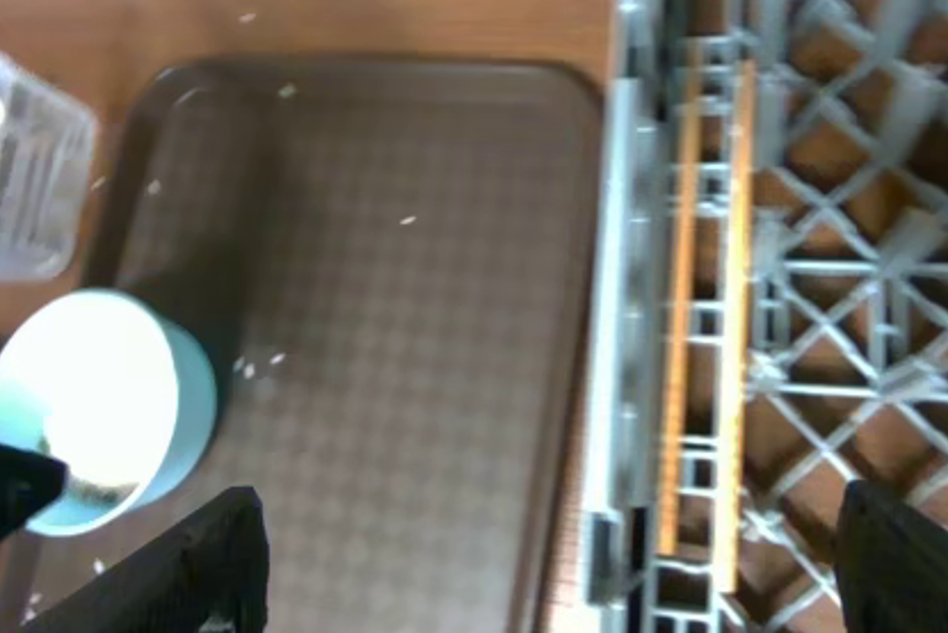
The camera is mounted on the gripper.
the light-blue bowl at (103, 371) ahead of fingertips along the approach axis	27cm
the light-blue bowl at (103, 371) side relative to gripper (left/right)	left
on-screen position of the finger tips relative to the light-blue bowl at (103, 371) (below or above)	below
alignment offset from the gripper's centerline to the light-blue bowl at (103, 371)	25cm left; 15cm down
